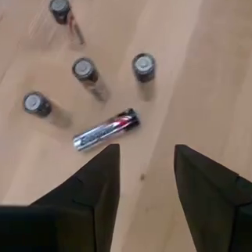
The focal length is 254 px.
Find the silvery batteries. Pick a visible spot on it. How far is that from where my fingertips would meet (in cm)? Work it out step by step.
Where the fingertips would meet: at (150, 158), depth ≈ 11.0 cm
Silvery batteries: at (102, 131), depth ≈ 18.4 cm
Ahead = object depth - fingertip depth = 18.4 - 11.0 = 7.4 cm
Right of the fingertips ≈ -2.8 cm
Down from the fingertips ≈ -0.6 cm
Total distance = sqrt(ahead^2 + right^2 + down^2) = sqrt(7.4^2 + (-2.8)^2 + (-0.6)^2) = 7.9 cm
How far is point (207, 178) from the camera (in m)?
0.074
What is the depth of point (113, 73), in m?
0.210
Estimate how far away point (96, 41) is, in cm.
22.1
